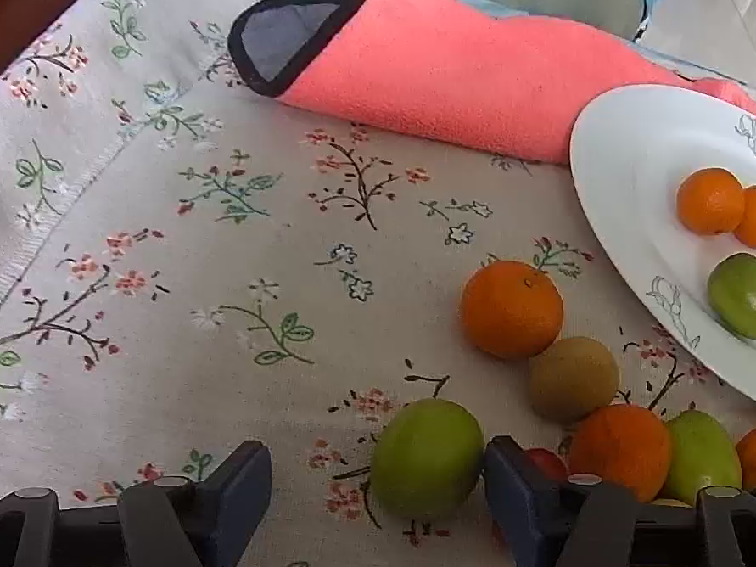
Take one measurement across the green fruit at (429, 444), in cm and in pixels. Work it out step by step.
Real size ≈ 3.4 cm
Opposite edges: (415, 520), (439, 398)
Apparent size = √((439 - 415)² + (520 - 398)²) = 124 px
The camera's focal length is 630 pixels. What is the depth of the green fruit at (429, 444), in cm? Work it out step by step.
Distance = focal length · real size / apparent size = 630 · 3.4 / 124 = 17.3 cm
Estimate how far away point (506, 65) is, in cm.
27.8
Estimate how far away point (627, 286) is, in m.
0.235
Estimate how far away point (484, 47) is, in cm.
28.0
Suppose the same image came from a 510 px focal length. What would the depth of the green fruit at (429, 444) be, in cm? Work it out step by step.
Distance = focal length · real size / apparent size = 510 · 3.4 / 124 = 14.0 cm
